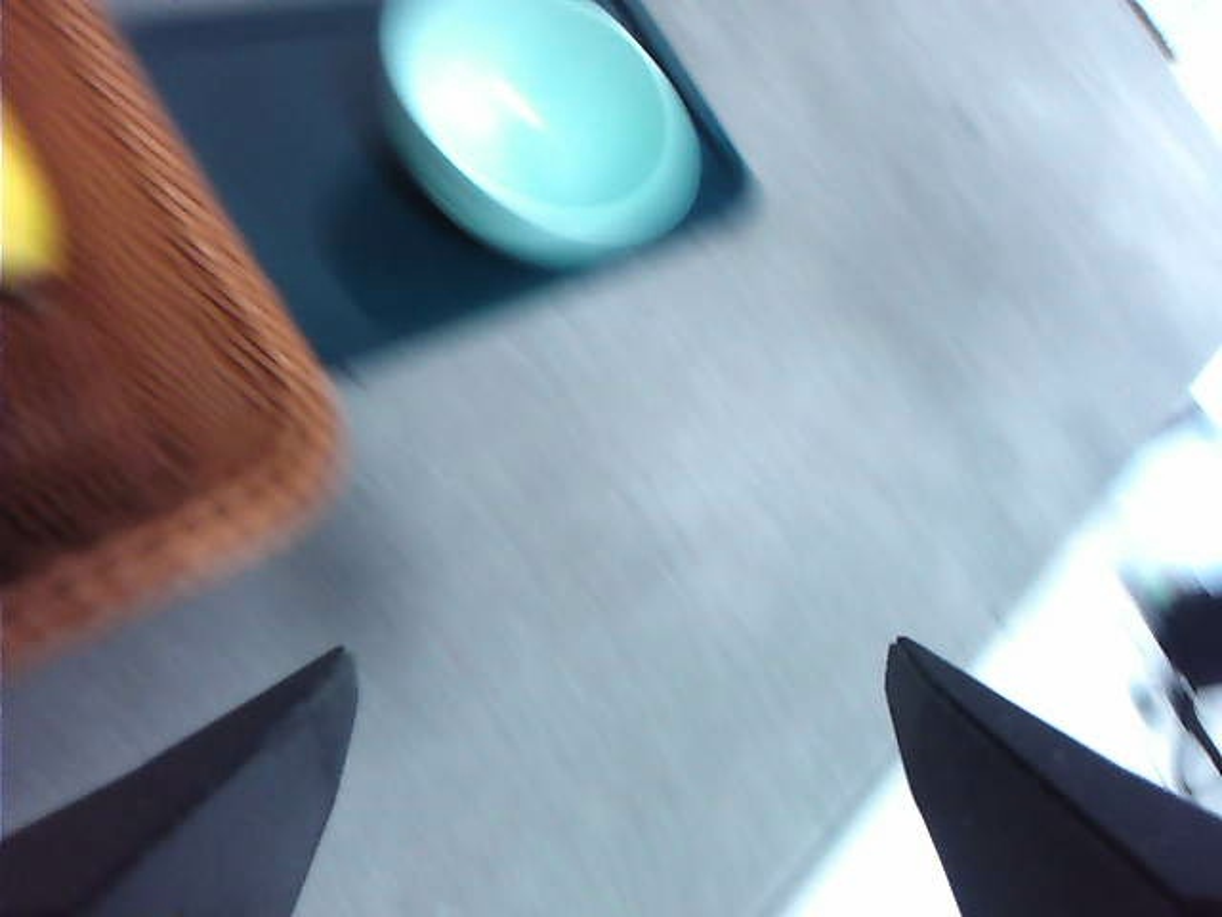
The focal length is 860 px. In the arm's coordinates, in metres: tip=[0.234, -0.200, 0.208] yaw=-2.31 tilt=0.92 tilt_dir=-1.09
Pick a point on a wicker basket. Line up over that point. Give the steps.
Wicker basket: at (155, 423)
Spot straight below the gripper: (381, 807)
Offset right in the picture ≈ -0.087 m
Offset up in the picture ≈ 0.104 m
Picture right, in the arm's axes = (cos(yaw), sin(yaw)) = (cos(-2.31), sin(-2.31)) = (-0.674, -0.739)
Picture up, in the arm's axes = (-sin(yaw), cos(yaw)) = (0.739, -0.674)
Move = offset right × picture right + offset up × picture up = -0.087 × (-0.674, -0.739) + 0.104 × (0.739, -0.674) = (0.135, -0.006) m
Goal = tip + move = (0.234, -0.200) + (0.135, -0.006) = (0.369, -0.206) m
Length of the move = √(0.135² + (-0.006)²) = 0.135 m
Lined up already (within 0.02 m)? 0.135 ≥ 0.02, so no
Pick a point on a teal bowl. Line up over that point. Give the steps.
Teal bowl: at (539, 125)
Spot straight below the gripper: (381, 807)
Offset right in the picture ≈ 0.029 m
Offset up in the picture ≈ 0.287 m
Picture right, in the arm's axes = (cos(yaw), sin(yaw)) = (cos(-2.31), sin(-2.31)) = (-0.674, -0.739)
Picture up, in the arm's axes = (-sin(yaw), cos(yaw)) = (0.739, -0.674)
Move = offset right × picture right + offset up × picture up = 0.029 × (-0.674, -0.739) + 0.287 × (0.739, -0.674) = (0.193, -0.215) m
Goal = tip + move = (0.234, -0.200) + (0.193, -0.215) = (0.427, -0.415) m
Length of the move = √(0.193² + (-0.215)²) = 0.289 m
Lined up already (within 0.02 m)? 0.289 ≥ 0.02, so no
